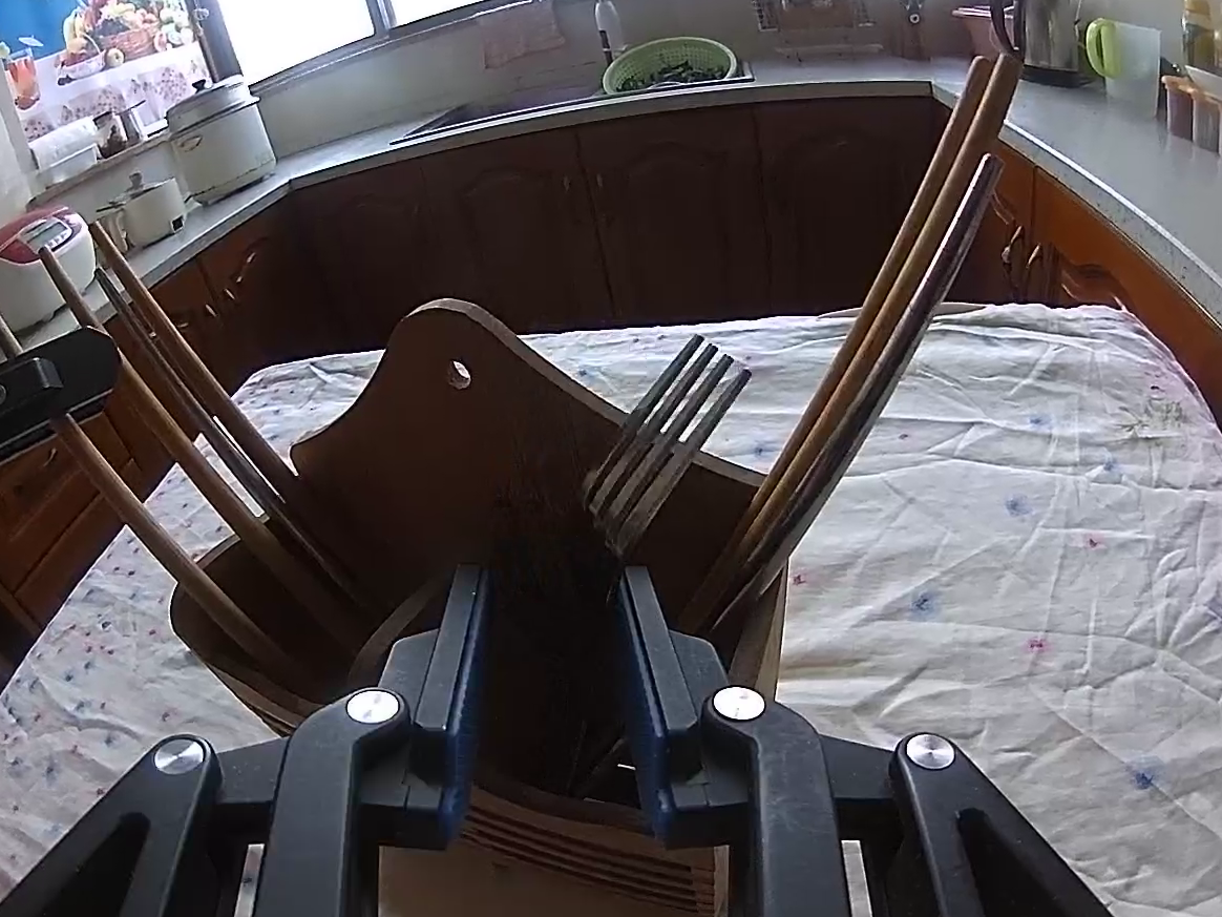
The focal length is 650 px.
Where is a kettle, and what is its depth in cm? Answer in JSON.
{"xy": [1028, 24], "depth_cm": 81.0}
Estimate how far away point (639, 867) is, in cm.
12.8
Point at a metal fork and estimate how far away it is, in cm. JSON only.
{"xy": [631, 484], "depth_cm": 12.9}
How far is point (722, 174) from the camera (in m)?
1.157
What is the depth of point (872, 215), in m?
1.099
